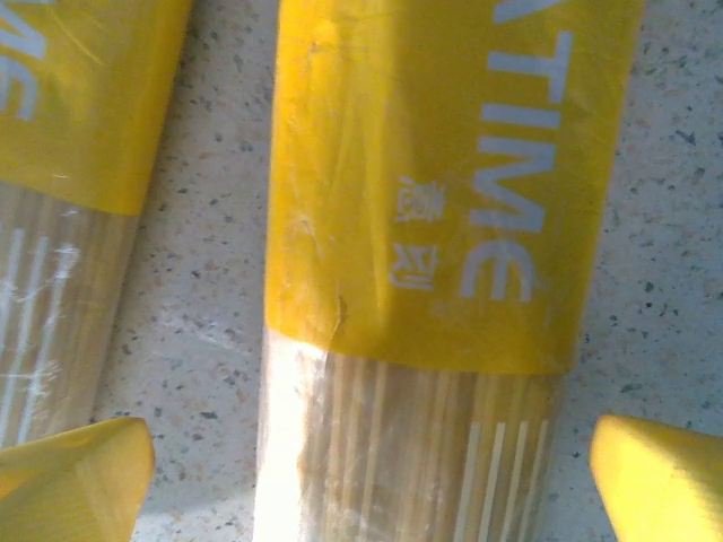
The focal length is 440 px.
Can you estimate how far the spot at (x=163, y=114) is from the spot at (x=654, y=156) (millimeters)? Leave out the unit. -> 127
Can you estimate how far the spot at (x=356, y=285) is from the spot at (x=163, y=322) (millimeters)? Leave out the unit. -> 77
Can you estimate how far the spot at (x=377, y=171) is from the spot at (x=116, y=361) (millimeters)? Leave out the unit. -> 110
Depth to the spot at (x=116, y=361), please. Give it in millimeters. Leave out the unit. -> 142
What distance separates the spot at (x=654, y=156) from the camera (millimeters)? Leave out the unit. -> 108
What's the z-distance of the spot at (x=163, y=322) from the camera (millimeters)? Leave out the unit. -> 137
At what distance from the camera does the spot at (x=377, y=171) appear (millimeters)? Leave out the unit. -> 88
